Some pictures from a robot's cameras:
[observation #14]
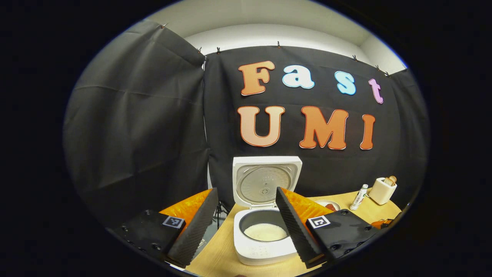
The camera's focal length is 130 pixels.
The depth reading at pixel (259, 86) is 81.8 cm.
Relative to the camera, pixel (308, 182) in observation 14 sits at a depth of 76.7 cm.
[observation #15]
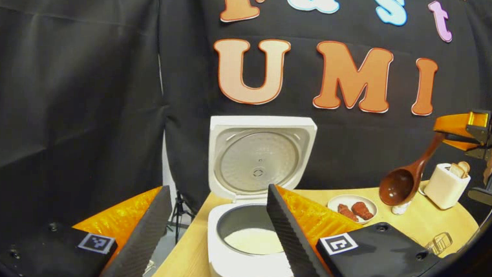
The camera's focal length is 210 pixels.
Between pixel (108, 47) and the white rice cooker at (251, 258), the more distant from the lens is pixel (108, 47).
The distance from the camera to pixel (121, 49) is 59.5 cm.
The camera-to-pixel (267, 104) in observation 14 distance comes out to 81.4 cm.
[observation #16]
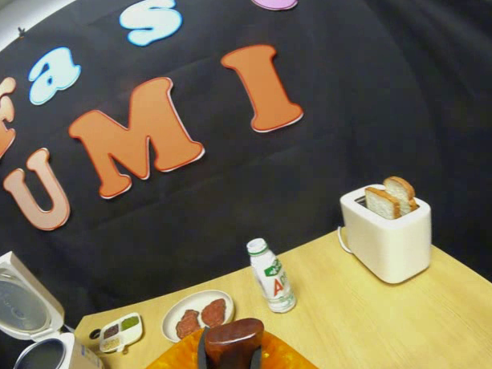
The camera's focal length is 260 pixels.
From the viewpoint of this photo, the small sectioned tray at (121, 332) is 55.8 cm away.
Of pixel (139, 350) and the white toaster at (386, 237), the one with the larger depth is pixel (139, 350).
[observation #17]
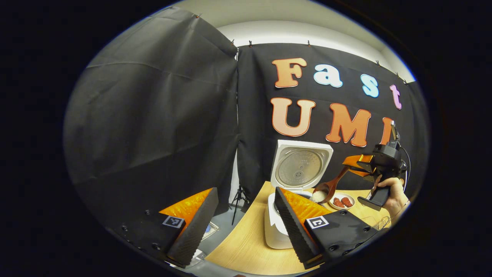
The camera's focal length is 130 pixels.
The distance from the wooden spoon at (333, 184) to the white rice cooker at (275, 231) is 24.1 cm.
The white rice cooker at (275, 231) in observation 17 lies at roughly 25.4 cm from the camera.
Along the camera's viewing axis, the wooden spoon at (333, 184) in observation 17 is 28.8 cm out.
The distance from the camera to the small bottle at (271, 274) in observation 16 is 46.5 cm.
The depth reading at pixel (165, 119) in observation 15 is 97.6 cm.
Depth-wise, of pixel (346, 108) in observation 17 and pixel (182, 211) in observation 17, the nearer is pixel (182, 211) in observation 17.
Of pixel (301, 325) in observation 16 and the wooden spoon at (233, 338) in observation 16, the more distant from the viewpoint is pixel (301, 325) in observation 16.
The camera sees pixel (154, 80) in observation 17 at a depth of 31.5 cm.
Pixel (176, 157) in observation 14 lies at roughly 63.5 cm from the camera.
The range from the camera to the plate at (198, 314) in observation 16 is 57.2 cm.
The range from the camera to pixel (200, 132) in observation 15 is 101.0 cm.
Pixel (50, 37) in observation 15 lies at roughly 28.3 cm from the camera.
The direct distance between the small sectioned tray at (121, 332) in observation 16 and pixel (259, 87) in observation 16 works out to 91.4 cm.
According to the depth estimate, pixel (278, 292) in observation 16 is 46.9 cm from the camera.
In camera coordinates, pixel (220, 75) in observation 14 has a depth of 89.7 cm.
